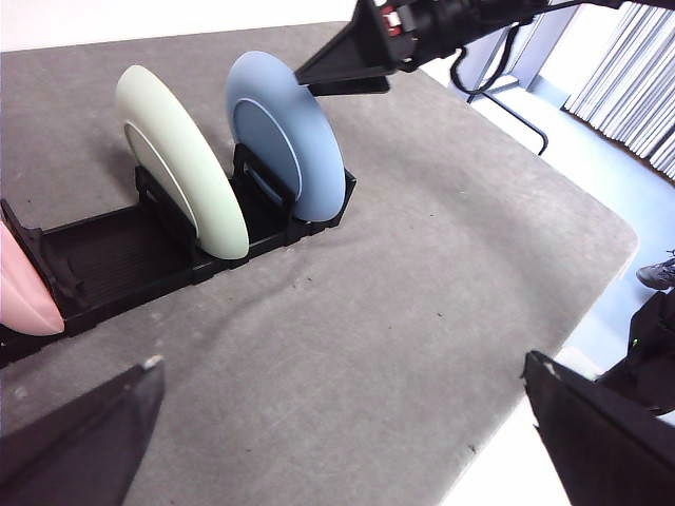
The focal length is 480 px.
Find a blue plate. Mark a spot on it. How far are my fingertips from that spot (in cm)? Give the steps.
Where the fingertips would meet: pixel (349, 368), depth ≈ 12.3 cm
Blue plate: pixel (275, 116), depth ≈ 46.0 cm
Forward = object depth - fingertip depth = 46.0 - 12.3 = 33.7 cm
Right of the fingertips ≈ -6.8 cm
Down from the fingertips ≈ -16.1 cm
Total distance = sqrt(forward^2 + right^2 + down^2) = sqrt(33.7^2 + (-6.8)^2 + (-16.1)^2) = 38.0 cm
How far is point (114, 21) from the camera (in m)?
0.747
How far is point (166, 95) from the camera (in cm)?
38.2
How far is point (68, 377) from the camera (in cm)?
40.4
